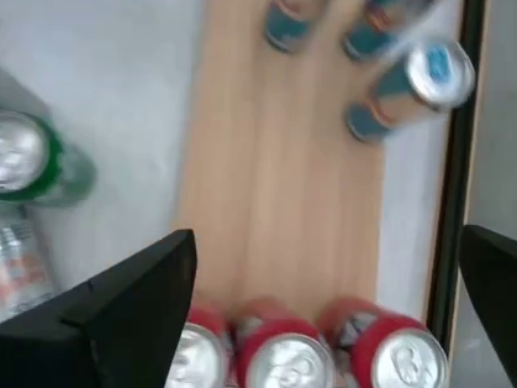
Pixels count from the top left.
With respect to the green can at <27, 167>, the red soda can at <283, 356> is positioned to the right in the frame.
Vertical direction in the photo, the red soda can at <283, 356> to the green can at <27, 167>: up.
